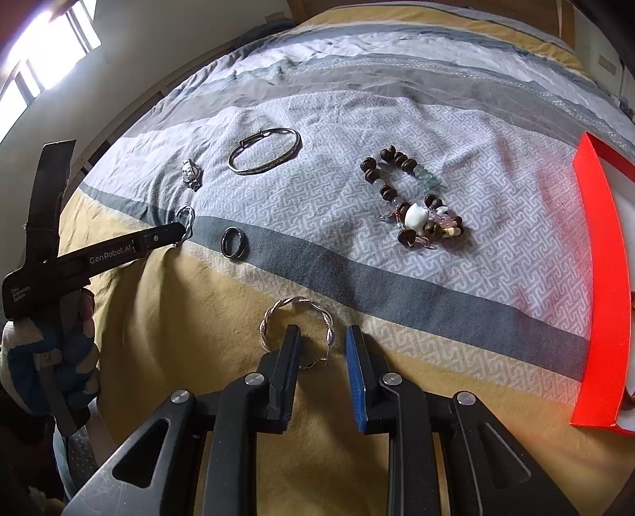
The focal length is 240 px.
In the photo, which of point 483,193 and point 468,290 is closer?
point 468,290

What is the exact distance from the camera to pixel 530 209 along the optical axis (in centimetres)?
11.0

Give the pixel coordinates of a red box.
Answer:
(600, 285)

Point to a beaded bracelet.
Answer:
(409,202)

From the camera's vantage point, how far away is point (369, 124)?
18.1cm

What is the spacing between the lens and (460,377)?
8.7 cm

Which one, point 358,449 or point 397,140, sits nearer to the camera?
point 358,449

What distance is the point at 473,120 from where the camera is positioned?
156mm

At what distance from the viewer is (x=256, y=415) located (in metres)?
0.06

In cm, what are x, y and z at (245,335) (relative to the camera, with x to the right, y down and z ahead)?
(-4.0, 3.3, 11.9)

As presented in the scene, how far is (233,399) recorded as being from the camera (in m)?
0.06

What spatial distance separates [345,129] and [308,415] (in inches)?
8.07

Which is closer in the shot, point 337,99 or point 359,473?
point 359,473

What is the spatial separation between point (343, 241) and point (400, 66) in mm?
327

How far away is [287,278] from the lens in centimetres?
13.0

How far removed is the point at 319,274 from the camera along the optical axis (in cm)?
12.6

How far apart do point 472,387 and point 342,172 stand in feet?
0.49

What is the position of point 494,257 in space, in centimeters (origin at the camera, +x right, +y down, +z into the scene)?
(9.1, -0.7, 10.7)

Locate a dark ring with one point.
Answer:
(233,243)

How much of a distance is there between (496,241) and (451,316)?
0.05m
